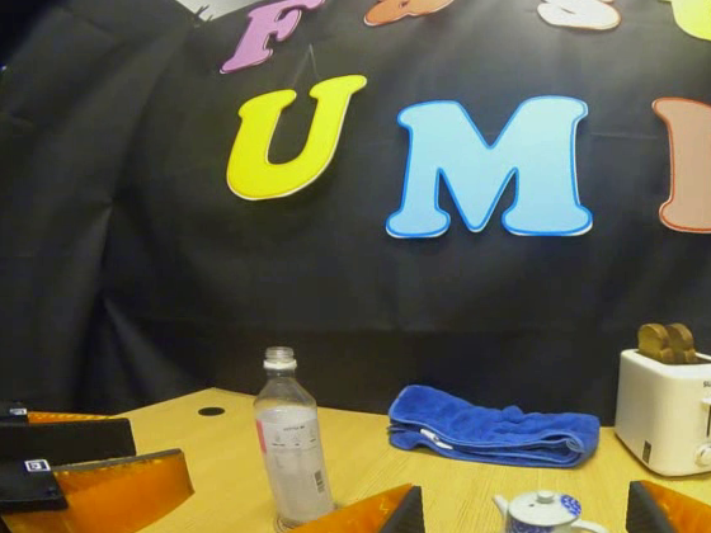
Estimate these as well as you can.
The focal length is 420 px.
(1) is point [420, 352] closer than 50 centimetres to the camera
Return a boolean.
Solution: false
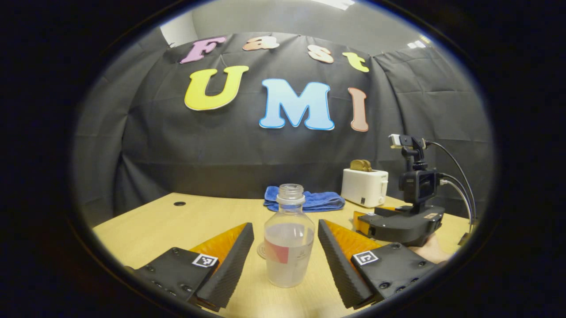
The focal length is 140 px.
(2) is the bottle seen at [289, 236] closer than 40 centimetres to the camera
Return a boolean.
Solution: true
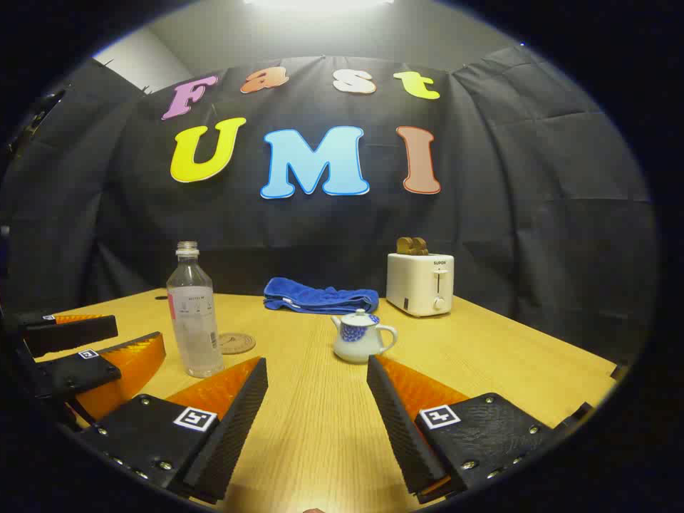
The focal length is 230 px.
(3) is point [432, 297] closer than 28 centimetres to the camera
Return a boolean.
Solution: false
